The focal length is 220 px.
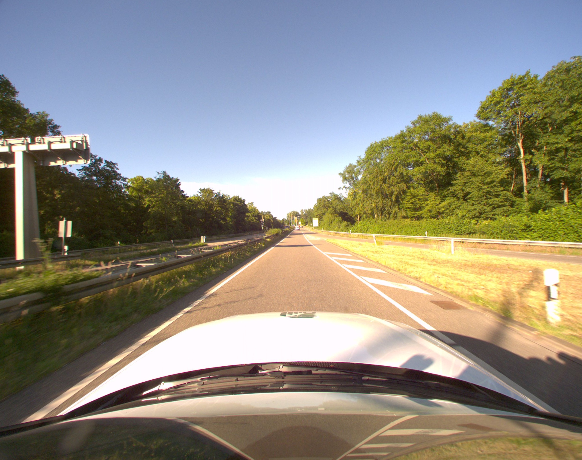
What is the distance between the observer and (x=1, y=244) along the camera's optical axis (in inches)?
705

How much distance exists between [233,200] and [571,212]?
226 feet

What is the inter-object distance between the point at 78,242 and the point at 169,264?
25115 mm

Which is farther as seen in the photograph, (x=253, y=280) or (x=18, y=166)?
(x=18, y=166)

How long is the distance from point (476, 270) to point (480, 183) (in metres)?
29.1

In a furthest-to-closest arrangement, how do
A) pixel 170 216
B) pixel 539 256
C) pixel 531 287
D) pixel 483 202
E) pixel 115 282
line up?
pixel 170 216 → pixel 483 202 → pixel 539 256 → pixel 531 287 → pixel 115 282

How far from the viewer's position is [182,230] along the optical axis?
1809 inches

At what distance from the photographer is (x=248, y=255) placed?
518 inches

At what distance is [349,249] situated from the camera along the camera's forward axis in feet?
49.4

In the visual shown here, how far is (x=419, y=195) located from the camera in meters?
36.9

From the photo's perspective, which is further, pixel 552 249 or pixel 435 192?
pixel 435 192

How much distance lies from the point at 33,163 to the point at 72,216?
63.2 feet

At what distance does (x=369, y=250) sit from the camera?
561 inches

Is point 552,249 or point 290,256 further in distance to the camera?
point 552,249

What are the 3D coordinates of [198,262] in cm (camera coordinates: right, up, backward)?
(-387, -134, -872)

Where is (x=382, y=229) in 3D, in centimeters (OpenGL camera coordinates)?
(1317, -18, -3268)

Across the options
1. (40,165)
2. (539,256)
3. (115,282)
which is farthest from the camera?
(539,256)

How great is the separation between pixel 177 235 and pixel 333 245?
103 feet

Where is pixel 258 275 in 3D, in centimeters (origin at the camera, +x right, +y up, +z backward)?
(-126, -158, -742)

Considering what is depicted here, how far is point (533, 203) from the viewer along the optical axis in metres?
28.5

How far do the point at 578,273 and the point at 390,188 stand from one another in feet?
95.6

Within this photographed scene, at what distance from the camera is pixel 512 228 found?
18009 mm

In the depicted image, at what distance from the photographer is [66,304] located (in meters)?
3.50
